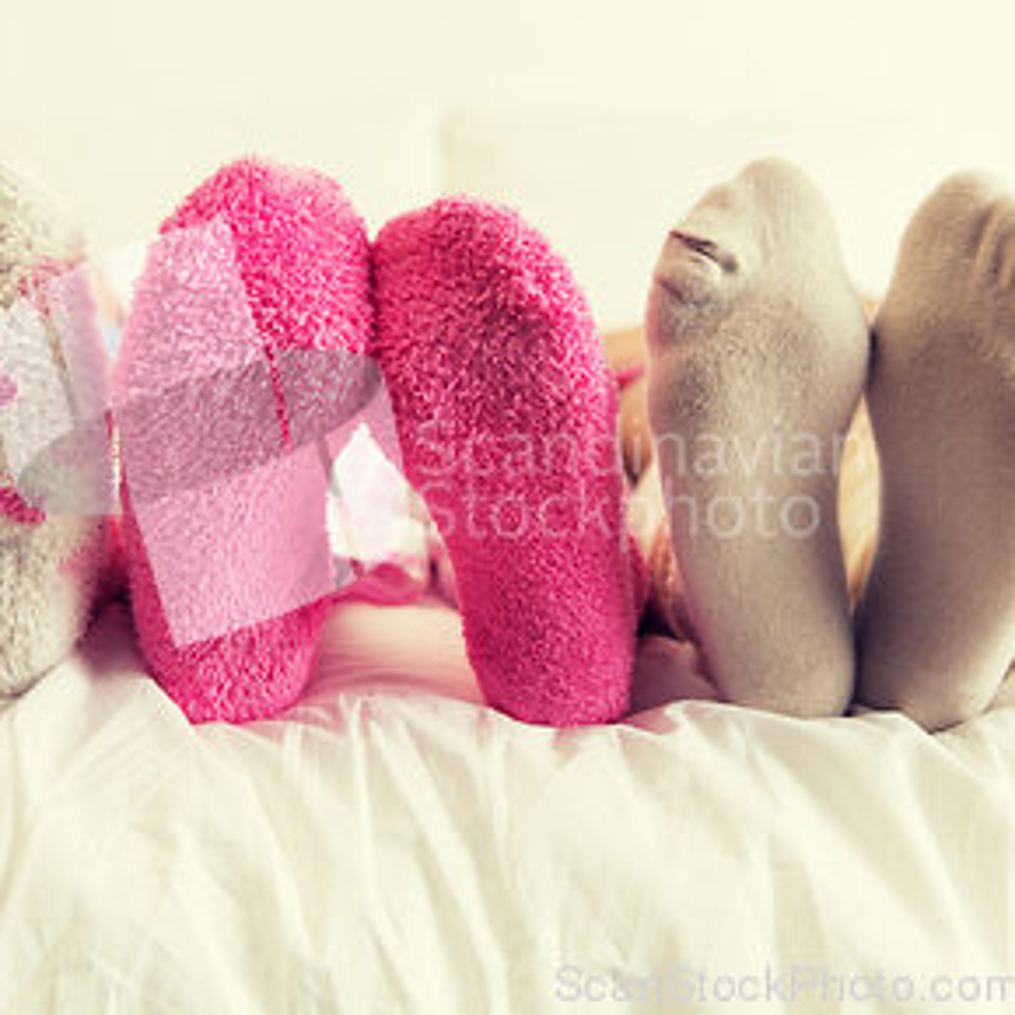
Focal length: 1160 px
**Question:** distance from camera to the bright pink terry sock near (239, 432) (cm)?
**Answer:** roughly 49.1 centimetres

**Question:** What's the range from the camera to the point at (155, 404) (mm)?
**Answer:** roughly 482 millimetres

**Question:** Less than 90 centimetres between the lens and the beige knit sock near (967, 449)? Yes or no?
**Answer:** yes

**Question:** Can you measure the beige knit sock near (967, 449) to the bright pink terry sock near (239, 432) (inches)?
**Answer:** roughly 12.4 inches

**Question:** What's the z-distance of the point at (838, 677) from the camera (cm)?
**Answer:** roughly 52.9 centimetres

